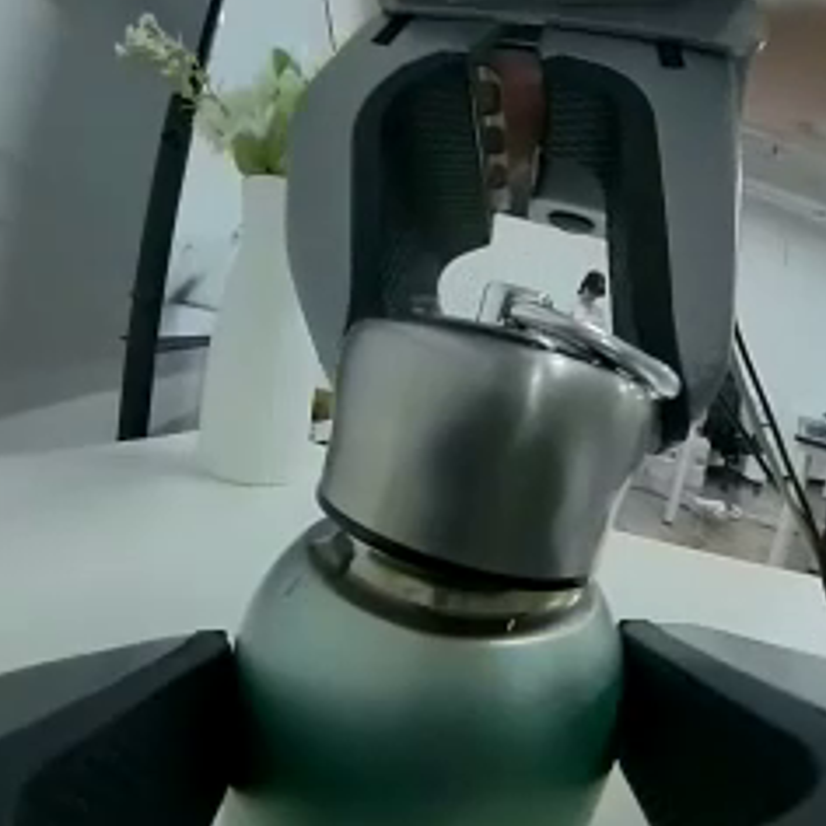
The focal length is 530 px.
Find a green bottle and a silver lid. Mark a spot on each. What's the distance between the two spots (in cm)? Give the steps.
Green bottle: pixel (414, 817), depth ≈ 7.5 cm
Silver lid: pixel (484, 435), depth ≈ 7.8 cm
Difference in the image plane ≈ 6.9 cm
Depth difference = 7.8 − 7.5 = 0.3 cm
Distance = √(difference in the image plane² + depth difference²) = √(6.9² + 0.3²) = 6.9 cm
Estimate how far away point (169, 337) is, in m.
0.714
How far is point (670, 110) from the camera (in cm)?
10.5
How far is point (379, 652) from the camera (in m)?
0.079
